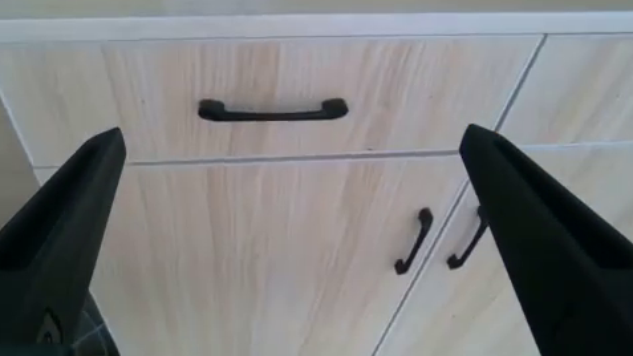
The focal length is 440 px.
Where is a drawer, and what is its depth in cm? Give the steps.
Pixel: (418, 87)
Opposite edges: (7, 105), (510, 94)
Span in the image = √((510 - 7)² + (105 - 94)²) = 503 px
Actual span ≈ 46.0 cm
Distance from the camera = focal length × actual span / span in the image = 440 × 46.0 / 503 = 40.2 cm
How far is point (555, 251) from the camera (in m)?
0.08
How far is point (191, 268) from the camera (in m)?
0.58
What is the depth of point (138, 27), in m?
0.33
